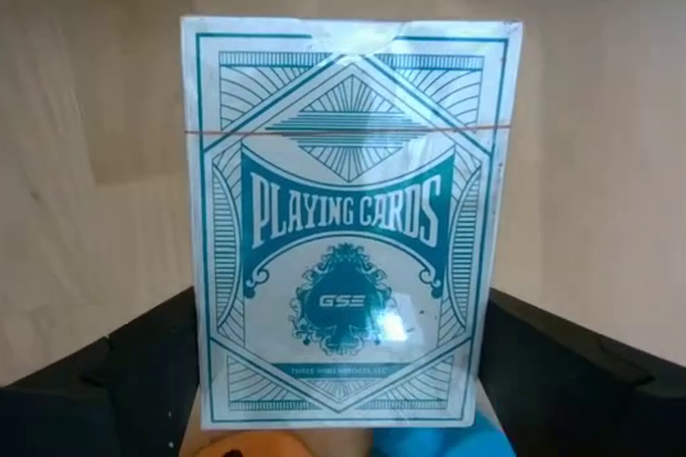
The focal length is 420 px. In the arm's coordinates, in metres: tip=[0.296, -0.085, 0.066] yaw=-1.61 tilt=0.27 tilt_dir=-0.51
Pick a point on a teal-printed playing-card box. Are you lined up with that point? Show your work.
Teal-printed playing-card box: pixel (350, 112)
Going straight down, the gripper lands at: (333, 299)
Gap right in the picture ~ -0.002 m
Gap up in the picture ~ 0.045 m
Picture right, in the arm's axes = (cos(yaw), sin(yaw)) = (cos(-1.61), sin(-1.61)) = (-0.039, -0.999)
Picture up, in the arm's axes = (-sin(yaw), cos(yaw)) = (0.999, -0.039)
Move = gap right * picture right + gap up * picture up = -0.002 * (-0.039, -0.999) + 0.045 * (0.999, -0.039) = (0.045, 0.000) m
New position = tip + move = (0.296, -0.085) + (0.045, 0.000) = (0.341, -0.085) m
Length of the move = sqrt(0.045**2 + 0.000**2) = 0.045 m
Lined up (within 0.02 m)? 0.045 >= 0.02, so no
